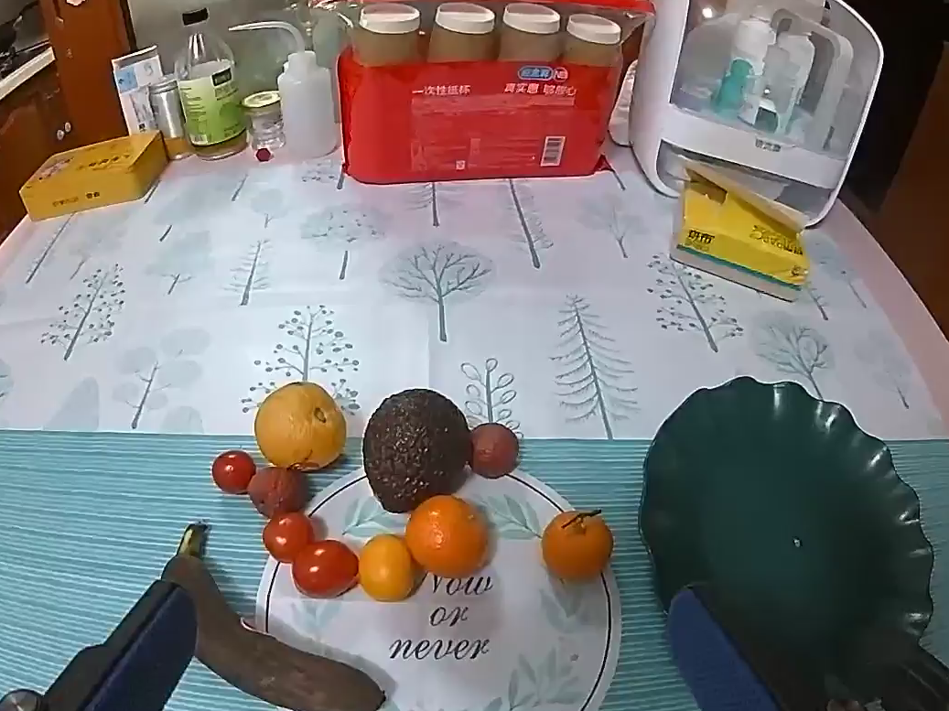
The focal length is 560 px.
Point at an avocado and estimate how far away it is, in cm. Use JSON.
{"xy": [416, 437], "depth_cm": 30.1}
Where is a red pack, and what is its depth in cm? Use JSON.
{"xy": [462, 119], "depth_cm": 48.1}
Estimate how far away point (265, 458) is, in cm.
34.7
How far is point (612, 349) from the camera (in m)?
0.41
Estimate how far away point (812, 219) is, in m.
0.52
